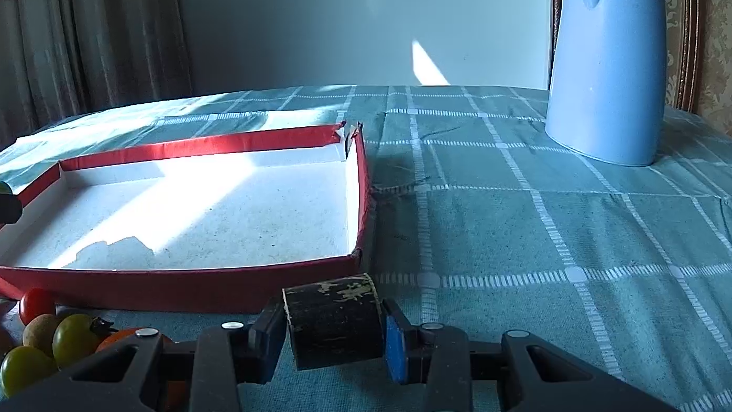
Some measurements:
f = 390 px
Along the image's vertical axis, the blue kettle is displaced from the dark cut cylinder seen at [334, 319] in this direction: up.
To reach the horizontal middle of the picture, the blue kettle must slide left.
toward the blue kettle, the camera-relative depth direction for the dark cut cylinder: farther
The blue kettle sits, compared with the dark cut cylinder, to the right in the photo.
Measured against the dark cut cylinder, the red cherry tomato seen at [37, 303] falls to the left in the image.
